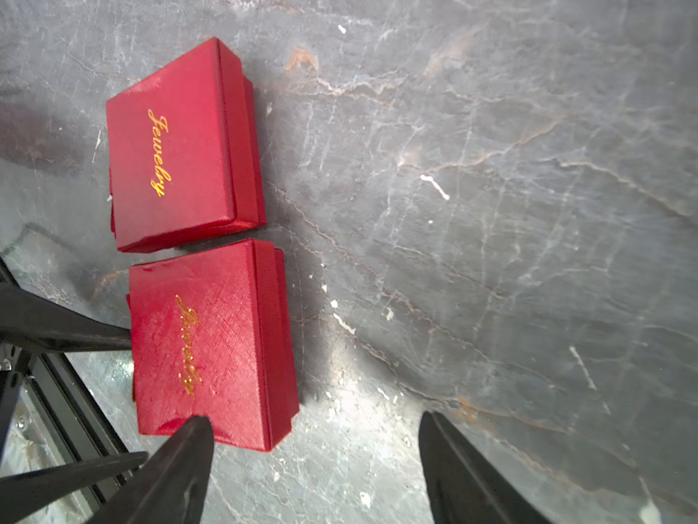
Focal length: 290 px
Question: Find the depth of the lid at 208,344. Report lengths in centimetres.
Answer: approximately 13 centimetres

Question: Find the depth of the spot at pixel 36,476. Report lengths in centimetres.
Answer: approximately 11 centimetres

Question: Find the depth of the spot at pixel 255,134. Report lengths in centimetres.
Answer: approximately 16 centimetres

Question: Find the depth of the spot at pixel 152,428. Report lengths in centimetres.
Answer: approximately 14 centimetres

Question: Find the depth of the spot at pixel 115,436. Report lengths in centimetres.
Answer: approximately 20 centimetres

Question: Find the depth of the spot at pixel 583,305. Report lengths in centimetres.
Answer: approximately 12 centimetres

